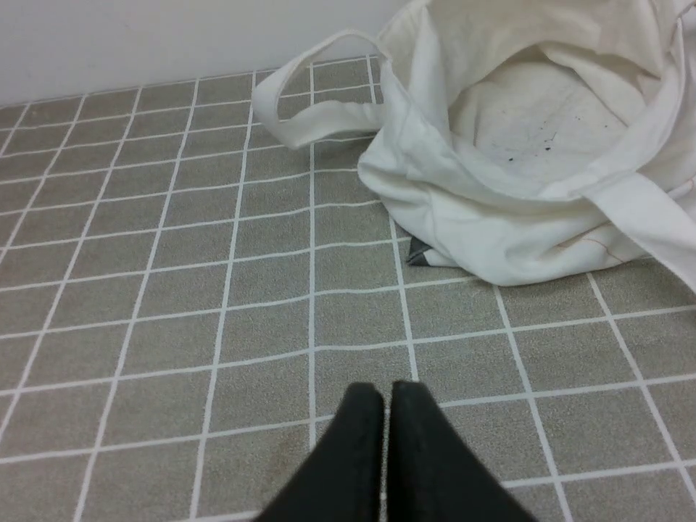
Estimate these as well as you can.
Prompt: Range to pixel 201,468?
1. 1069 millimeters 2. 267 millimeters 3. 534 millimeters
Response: 2

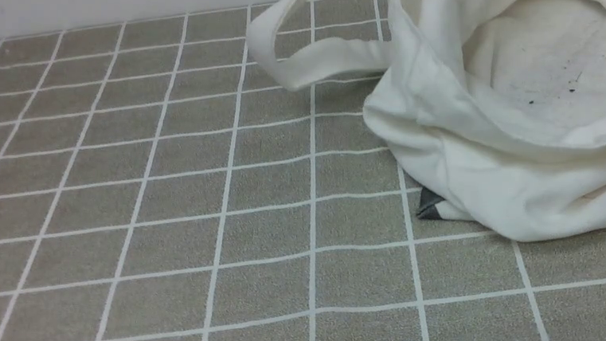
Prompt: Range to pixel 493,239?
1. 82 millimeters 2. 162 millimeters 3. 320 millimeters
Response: 3

